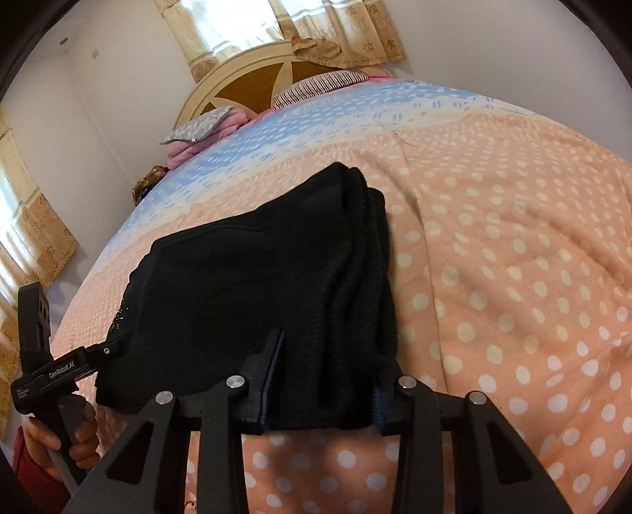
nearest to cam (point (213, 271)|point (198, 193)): Point (213, 271)
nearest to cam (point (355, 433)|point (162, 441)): Point (162, 441)
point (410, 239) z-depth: 15.5 centimeters
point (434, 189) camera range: 16.5 centimeters
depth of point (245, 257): 16.4 centimeters
